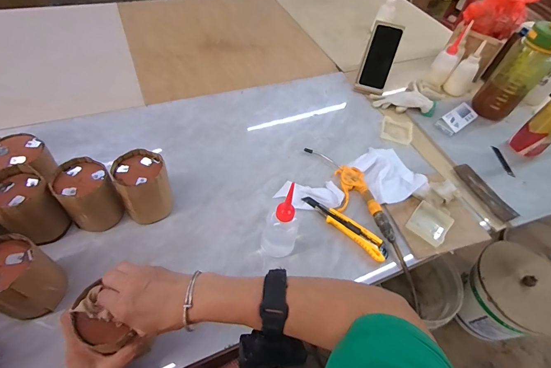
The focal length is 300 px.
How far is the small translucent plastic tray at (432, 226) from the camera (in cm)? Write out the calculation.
Edge pixels: (413, 212), (446, 234)
Actual span ≈ 8.0 cm
Span in pixels = sqrt((446 - 413)^2 + (234 - 212)^2) = 40 px
Depth = focal length * actual span / span in pixels = 300 * 8.0 / 40 = 60.0 cm
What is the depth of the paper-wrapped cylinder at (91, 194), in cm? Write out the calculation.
Edge pixels: (69, 160), (104, 231)
Actual span ≈ 13.8 cm
Span in pixels = sqrt((104 - 69)^2 + (231 - 160)^2) = 79 px
Depth = focal length * actual span / span in pixels = 300 * 13.8 / 79 = 52.4 cm
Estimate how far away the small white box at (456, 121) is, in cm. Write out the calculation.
Edge pixels: (441, 131), (471, 108)
Actual span ≈ 10.2 cm
Span in pixels = sqrt((471 - 441)^2 + (131 - 108)^2) = 38 px
Depth = focal length * actual span / span in pixels = 300 * 10.2 / 38 = 80.5 cm
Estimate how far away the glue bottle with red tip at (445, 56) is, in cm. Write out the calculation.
Edge pixels: (471, 24), (428, 83)
Actual span ≈ 21.7 cm
Span in pixels = sqrt((471 - 428)^2 + (83 - 24)^2) = 73 px
Depth = focal length * actual span / span in pixels = 300 * 21.7 / 73 = 89.2 cm
